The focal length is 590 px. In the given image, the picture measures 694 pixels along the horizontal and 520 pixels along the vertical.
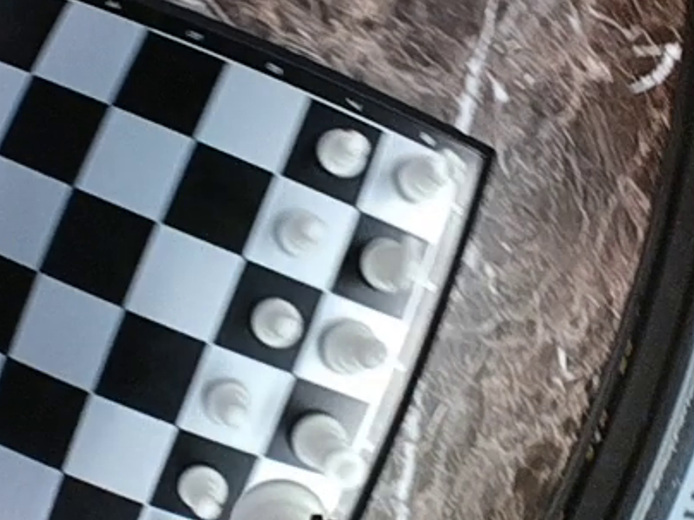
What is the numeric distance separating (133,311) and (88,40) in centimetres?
9.8

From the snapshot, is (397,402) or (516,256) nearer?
(397,402)

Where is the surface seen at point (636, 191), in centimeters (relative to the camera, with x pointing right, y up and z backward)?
(14.6, 3.2, -27.1)

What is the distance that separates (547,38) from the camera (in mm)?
259

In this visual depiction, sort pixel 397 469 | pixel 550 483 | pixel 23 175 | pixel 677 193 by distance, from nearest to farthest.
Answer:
1. pixel 23 175
2. pixel 397 469
3. pixel 550 483
4. pixel 677 193

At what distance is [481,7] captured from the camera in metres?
0.25

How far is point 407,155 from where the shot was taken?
21.8cm

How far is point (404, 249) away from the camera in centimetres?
20.4

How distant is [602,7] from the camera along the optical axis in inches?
10.69

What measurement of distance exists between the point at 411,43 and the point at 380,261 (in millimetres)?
99

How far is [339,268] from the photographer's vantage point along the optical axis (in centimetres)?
20.9

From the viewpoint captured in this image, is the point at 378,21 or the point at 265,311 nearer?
the point at 265,311

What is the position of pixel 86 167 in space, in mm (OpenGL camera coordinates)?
(-88, 31, -185)

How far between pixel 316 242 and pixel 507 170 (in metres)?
0.10

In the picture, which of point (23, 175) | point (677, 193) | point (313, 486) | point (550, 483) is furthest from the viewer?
point (677, 193)

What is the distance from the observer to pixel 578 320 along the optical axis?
0.845 feet

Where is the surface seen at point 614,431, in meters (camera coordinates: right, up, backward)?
(0.133, -0.084, -0.263)

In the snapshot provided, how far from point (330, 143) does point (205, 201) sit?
48 mm

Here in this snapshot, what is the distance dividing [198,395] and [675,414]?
0.24m

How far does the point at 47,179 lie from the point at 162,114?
0.05 metres

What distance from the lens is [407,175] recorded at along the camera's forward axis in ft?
0.69

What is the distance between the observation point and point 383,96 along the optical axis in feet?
0.71

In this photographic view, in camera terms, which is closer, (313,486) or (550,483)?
(313,486)
